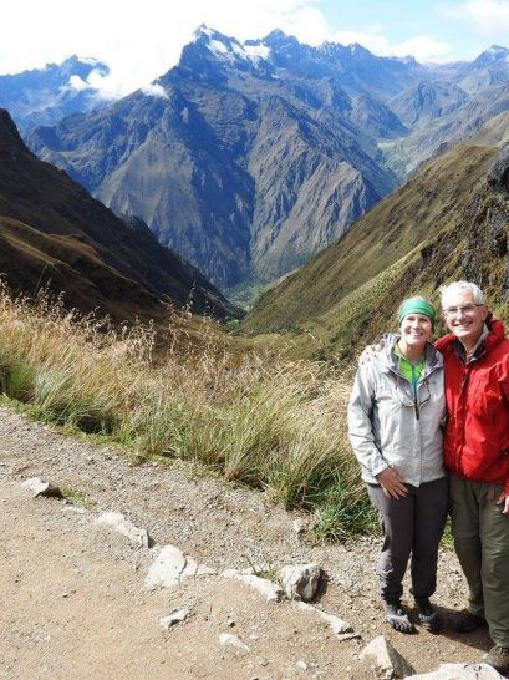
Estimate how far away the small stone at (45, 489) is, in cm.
542.6
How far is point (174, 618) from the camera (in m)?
3.92
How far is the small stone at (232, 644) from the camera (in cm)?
374.2
